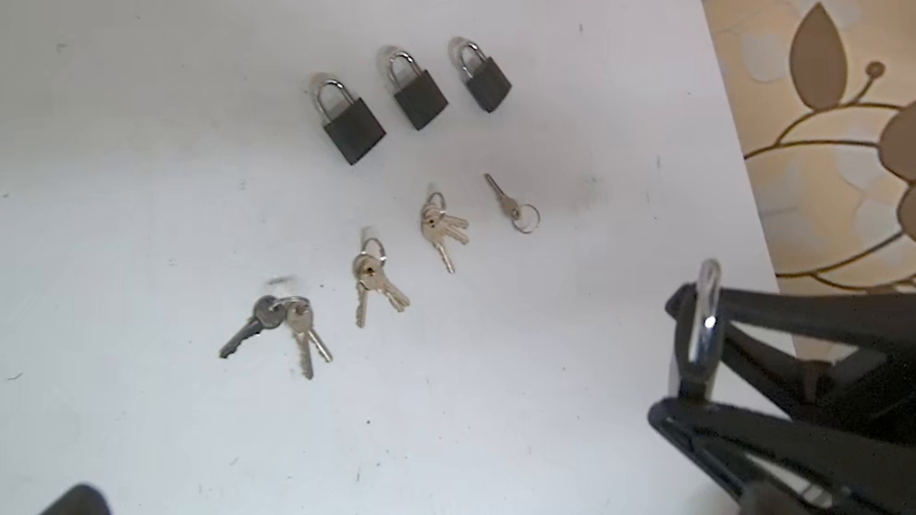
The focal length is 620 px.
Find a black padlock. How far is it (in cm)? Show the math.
Position in the image: (487, 86)
Edges: (460, 44), (500, 102)
Apparent size = sqrt((500 - 460)^2 + (102 - 44)^2) = 70 px
True size: about 5.2 cm
Depth = focal length * true size / apparent size = 620 * 5.2 / 70 = 46.1 cm
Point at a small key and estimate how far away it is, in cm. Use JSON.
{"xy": [309, 340], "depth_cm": 33.9}
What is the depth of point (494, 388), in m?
0.41
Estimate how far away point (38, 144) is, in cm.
28.8
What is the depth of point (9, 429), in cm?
25.7
